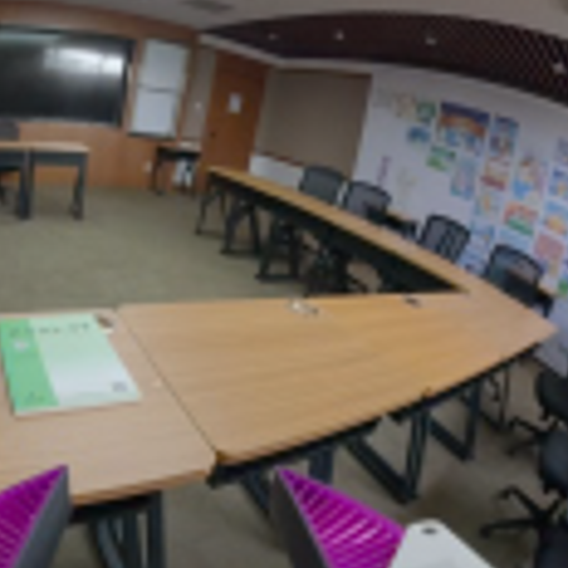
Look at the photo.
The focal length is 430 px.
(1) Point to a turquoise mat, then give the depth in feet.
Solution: I don't see a turquoise mat.
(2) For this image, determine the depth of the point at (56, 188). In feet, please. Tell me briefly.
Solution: Somewhere near 17.1 feet.
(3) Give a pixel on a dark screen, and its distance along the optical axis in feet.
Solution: (46, 71), 15.1 feet
